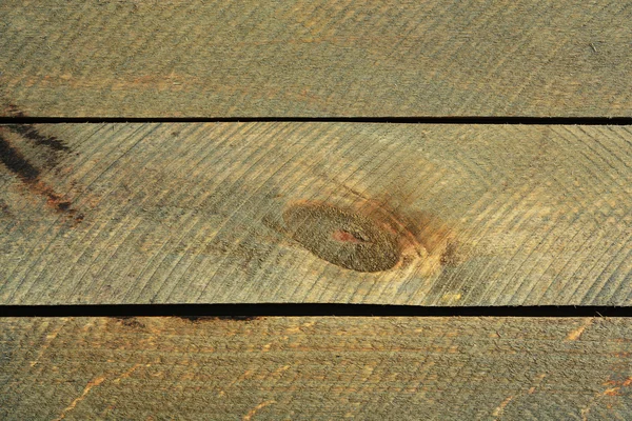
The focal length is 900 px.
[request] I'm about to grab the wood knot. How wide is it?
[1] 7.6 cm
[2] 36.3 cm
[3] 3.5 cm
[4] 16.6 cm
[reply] 3
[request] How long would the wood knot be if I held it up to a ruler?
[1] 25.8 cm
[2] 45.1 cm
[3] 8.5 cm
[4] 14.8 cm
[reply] 3
